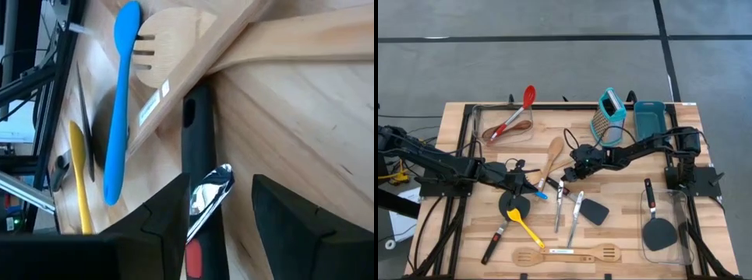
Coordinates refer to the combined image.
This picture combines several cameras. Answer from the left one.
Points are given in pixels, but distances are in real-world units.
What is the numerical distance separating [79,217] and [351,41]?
0.38 meters

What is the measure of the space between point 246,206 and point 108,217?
0.654 ft

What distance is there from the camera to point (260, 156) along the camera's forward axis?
0.13 metres

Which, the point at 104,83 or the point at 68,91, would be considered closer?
the point at 104,83

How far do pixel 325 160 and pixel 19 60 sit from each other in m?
0.77

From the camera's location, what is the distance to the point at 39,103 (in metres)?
0.59

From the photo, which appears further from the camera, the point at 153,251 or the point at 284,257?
the point at 284,257

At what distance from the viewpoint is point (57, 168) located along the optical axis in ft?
1.21

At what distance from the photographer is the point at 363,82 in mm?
97

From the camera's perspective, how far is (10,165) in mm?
509

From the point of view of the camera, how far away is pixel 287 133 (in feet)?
0.40

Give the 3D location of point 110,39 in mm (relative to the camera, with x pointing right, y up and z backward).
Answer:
(-91, 119, -304)

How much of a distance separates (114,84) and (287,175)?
23.0 centimetres

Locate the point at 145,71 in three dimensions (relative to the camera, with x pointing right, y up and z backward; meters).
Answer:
(-0.036, 0.059, -0.220)

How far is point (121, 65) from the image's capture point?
0.23m

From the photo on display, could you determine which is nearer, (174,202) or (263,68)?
(174,202)

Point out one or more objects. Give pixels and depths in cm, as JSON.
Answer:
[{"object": "blue spoon", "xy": [121, 102], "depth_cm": 21.0}]

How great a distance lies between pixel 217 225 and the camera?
5.17 inches
